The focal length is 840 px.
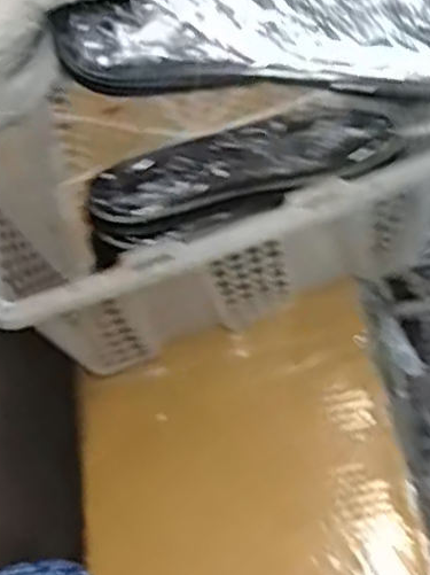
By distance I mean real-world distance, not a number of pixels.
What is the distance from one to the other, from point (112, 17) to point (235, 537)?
38.8cm

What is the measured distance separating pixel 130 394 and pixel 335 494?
6.93 inches

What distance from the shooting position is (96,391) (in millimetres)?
689

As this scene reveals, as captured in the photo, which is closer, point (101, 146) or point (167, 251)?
point (167, 251)

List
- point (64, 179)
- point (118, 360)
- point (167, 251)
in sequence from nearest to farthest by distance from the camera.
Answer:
1. point (167, 251)
2. point (118, 360)
3. point (64, 179)

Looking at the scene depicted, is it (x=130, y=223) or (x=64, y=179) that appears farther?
(x=64, y=179)

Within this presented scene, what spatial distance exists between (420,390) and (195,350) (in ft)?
0.596

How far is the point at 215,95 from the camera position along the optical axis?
2.679 ft

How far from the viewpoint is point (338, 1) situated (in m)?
0.392

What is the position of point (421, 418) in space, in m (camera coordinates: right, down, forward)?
(0.161, 0.100, 0.673)

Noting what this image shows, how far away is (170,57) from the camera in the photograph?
1.301 ft

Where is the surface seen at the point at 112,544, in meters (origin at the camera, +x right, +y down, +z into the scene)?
(-0.073, 0.181, 0.640)

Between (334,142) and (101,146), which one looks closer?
(334,142)

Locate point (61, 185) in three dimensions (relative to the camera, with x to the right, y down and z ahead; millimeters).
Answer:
(-147, -98, 802)

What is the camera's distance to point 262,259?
607 mm

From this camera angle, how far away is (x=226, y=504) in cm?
64.1

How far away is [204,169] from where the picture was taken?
632 millimetres

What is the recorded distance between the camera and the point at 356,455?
63.7 cm

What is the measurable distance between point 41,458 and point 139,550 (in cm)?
105.3

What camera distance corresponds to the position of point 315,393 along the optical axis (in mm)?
661

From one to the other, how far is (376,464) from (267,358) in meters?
0.114

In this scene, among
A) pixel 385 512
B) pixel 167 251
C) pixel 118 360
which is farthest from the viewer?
pixel 118 360

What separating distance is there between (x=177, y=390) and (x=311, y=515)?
0.139 m
